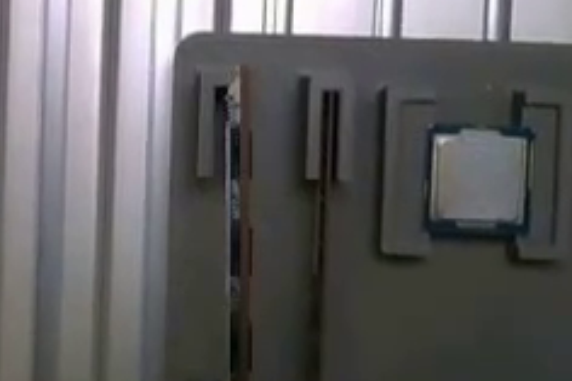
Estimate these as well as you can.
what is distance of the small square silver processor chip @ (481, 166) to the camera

about 12.7 in

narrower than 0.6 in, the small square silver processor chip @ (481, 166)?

no

